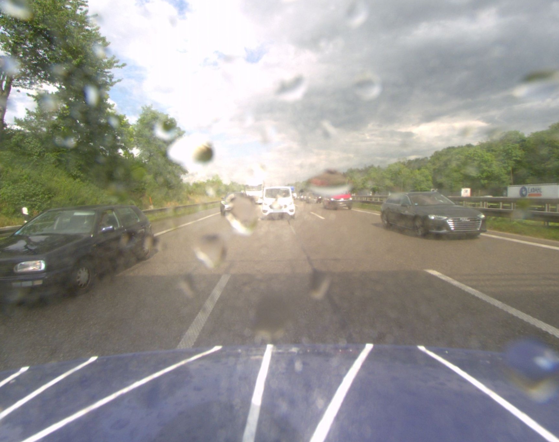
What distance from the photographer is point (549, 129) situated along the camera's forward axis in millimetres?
77816

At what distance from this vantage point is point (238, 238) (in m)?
11.1

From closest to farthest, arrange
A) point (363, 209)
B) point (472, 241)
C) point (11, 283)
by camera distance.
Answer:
point (11, 283)
point (472, 241)
point (363, 209)

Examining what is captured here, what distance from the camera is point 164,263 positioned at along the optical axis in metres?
7.37

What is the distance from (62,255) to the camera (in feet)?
14.5

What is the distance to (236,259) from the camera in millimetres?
7542

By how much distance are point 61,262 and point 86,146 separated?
22717mm

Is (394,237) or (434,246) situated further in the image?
(394,237)

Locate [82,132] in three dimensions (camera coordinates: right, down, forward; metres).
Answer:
(-14.59, -6.55, 20.74)

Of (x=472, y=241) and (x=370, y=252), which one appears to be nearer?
(x=370, y=252)

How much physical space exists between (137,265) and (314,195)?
36.8 meters

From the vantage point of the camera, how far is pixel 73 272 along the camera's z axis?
449cm

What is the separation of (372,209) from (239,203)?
10373mm

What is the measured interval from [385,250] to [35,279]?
7574 mm

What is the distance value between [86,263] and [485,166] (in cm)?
6242

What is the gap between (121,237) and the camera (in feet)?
20.1

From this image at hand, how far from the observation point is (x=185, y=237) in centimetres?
1170

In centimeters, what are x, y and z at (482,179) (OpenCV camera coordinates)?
(3610, -753, 5313)

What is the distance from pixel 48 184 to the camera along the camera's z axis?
17.0 meters

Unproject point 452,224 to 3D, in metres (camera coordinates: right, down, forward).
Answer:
(5.16, 0.07, 9.01)

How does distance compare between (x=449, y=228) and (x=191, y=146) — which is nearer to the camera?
(x=449, y=228)

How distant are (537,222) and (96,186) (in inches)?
988

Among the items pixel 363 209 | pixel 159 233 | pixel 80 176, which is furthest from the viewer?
pixel 363 209
